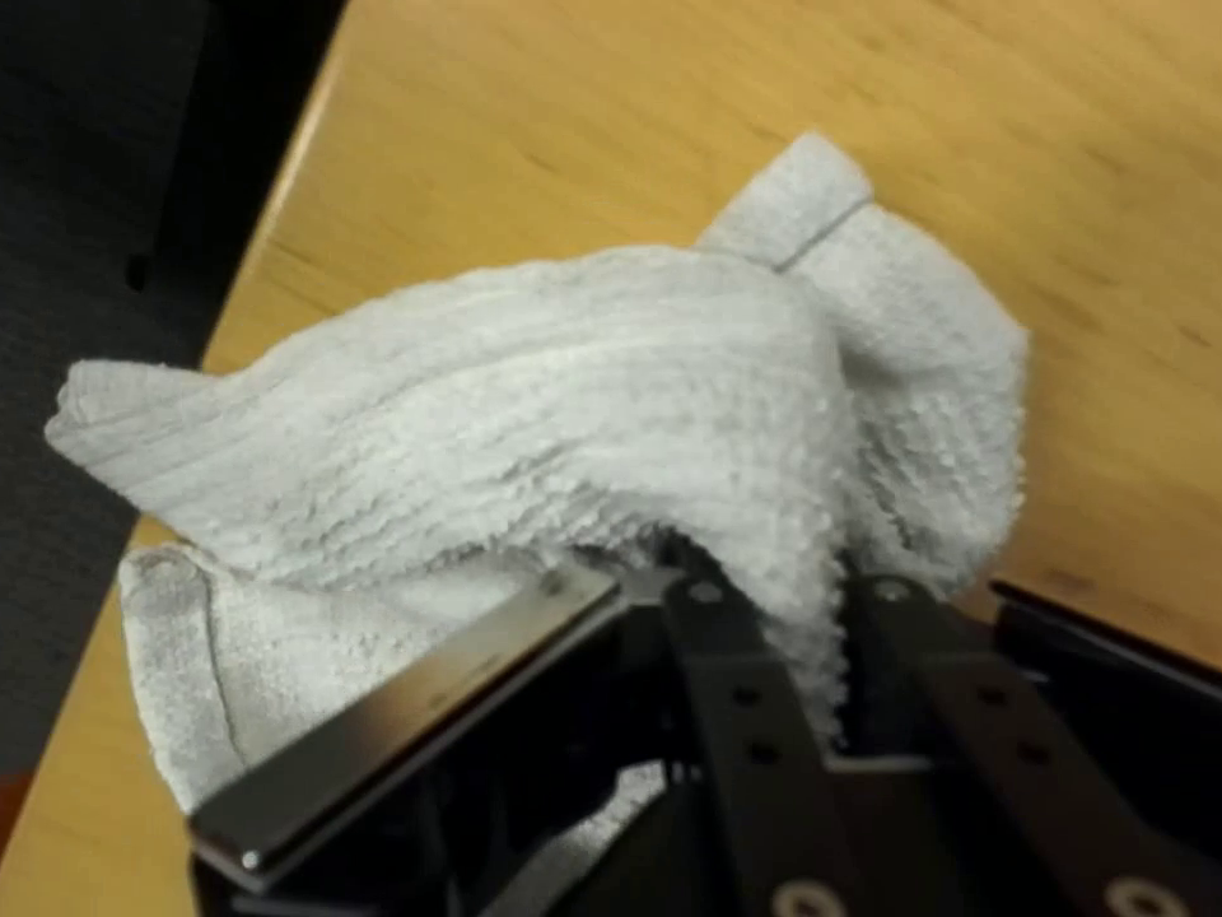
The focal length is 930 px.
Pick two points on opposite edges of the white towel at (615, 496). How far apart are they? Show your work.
Physical size: about 16.5 cm
Edge pixels: (128, 649), (1022, 369)
Size in the image = sqrt((1022 - 128)^2 + (649 - 369)^2) = 937 px
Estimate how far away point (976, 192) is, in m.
0.168
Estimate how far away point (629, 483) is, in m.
0.142
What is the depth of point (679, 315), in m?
0.144
